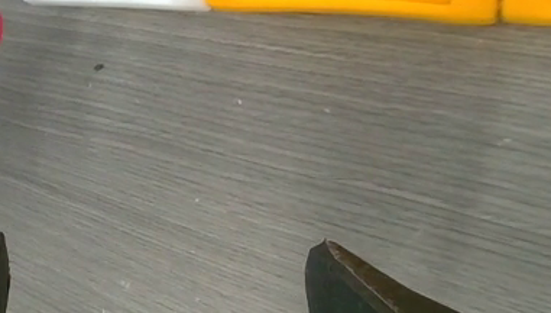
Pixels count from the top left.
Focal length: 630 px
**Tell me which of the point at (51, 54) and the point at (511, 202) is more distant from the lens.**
point at (51, 54)

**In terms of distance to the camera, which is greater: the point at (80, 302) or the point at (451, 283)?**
point at (80, 302)

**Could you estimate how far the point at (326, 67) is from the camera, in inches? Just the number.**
11.5

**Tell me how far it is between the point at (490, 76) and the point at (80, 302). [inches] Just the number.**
9.2

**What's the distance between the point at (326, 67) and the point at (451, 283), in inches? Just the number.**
4.2

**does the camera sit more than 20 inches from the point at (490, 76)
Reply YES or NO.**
NO

